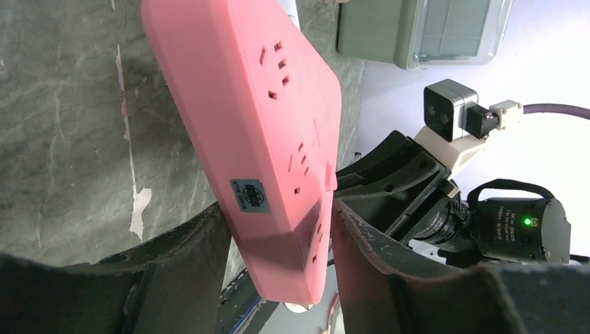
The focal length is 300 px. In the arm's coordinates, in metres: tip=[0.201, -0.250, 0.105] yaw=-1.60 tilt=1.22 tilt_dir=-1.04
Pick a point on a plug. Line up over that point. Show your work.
Plug: pixel (258, 118)
Where the gripper would land: (281, 204)
Offset right in the image ≈ -0.042 m
Offset up in the image ≈ 0.051 m
Image right, in the arm's axes = (cos(yaw), sin(yaw)) = (cos(-1.60), sin(-1.60)) = (-0.029, -1.000)
Image up, in the arm's axes = (-sin(yaw), cos(yaw)) = (1.000, -0.029)
Move = offset right × image right + offset up × image up = -0.042 × (-0.029, -1.000) + 0.051 × (1.000, -0.029) = (0.052, 0.041) m
Target = tip + move = (0.201, -0.250) + (0.052, 0.041) = (0.253, -0.209) m
Distance to move = √(0.052² + 0.041²) = 0.066 m
Lined up already (within 0.02 m)? 0.066 ≥ 0.02, so no
